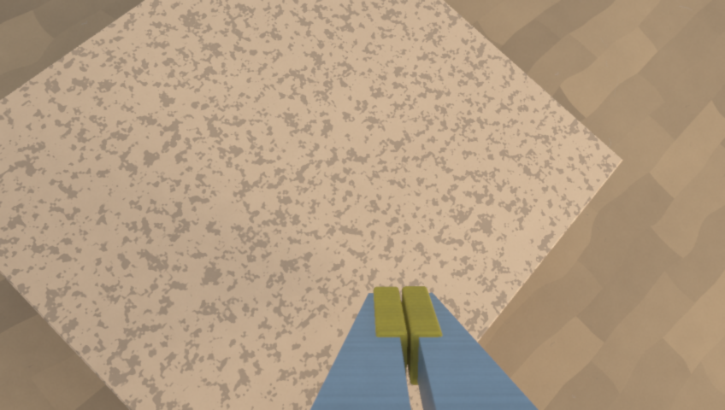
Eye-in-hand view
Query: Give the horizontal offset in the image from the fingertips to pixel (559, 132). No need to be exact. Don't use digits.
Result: right by three inches
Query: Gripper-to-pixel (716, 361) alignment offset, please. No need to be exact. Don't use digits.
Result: right by eight inches / down by four inches
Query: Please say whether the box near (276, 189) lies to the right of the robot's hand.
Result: nope
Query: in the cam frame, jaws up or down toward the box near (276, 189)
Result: up
